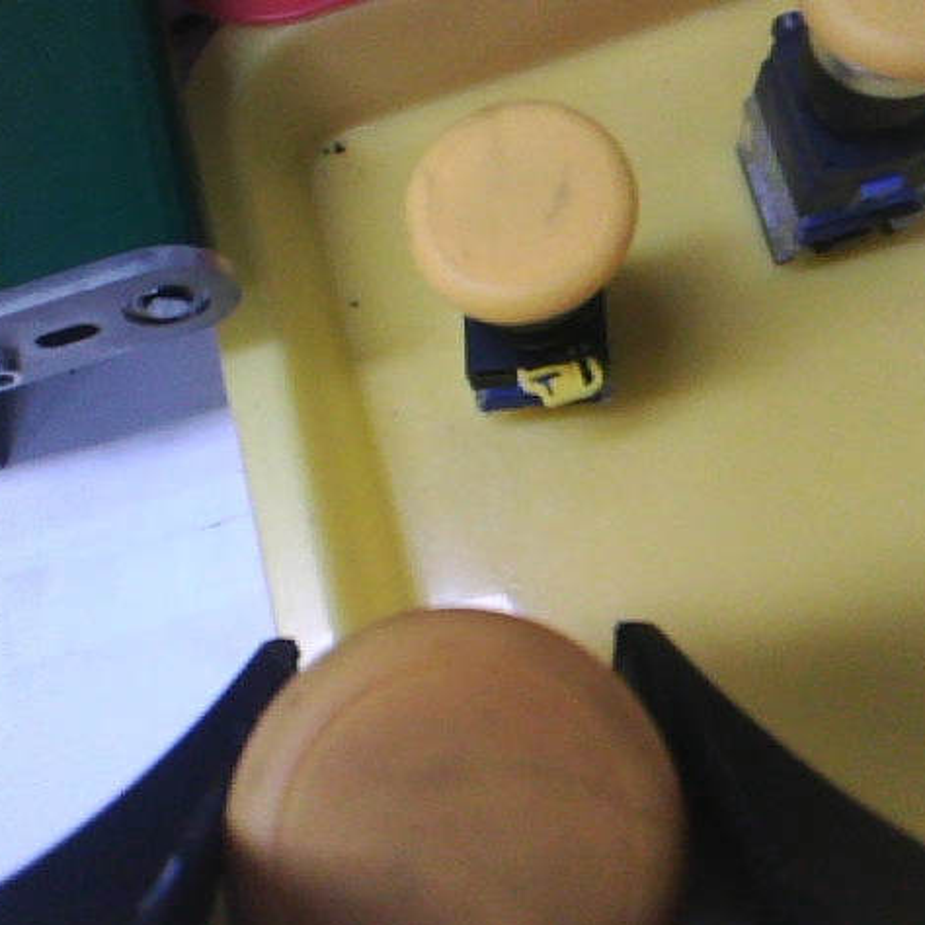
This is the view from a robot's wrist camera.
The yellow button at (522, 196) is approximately four centimetres in width.
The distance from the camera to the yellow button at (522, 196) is fifteen centimetres.
